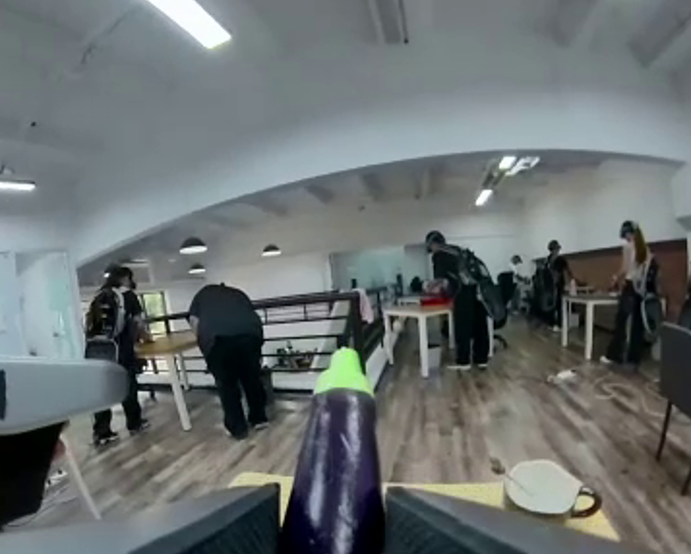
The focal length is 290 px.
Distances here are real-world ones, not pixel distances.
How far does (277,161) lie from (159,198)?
1.70 m

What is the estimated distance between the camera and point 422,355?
3.04 m

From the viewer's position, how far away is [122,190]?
3.60 m

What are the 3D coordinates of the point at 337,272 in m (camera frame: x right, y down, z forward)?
(-0.179, -0.119, 6.905)

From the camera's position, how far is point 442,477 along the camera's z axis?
51.68 inches

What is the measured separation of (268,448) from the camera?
180.1 centimetres

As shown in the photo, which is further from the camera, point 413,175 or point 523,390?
point 413,175

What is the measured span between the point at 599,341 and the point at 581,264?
178.0cm

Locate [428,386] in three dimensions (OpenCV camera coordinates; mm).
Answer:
(851, 1075, 2733)

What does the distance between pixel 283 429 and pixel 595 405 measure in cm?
266.4

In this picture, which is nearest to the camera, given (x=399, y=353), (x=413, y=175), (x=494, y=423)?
(x=494, y=423)

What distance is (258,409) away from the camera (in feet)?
7.08

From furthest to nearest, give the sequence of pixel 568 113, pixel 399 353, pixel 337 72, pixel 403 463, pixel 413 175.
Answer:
pixel 413 175 > pixel 399 353 > pixel 337 72 > pixel 568 113 > pixel 403 463

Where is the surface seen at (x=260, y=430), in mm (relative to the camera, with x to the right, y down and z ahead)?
(-703, 1234, 2097)

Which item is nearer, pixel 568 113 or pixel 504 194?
pixel 568 113

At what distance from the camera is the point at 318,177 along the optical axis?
292.9 centimetres

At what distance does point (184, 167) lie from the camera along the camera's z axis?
3.31 meters

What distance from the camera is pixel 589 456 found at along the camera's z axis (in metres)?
1.27

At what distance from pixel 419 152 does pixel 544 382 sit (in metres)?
2.56

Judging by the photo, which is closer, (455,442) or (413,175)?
(455,442)

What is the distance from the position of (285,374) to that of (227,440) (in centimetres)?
134.7

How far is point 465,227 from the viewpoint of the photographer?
241.24 inches

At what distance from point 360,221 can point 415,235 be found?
1.22 meters
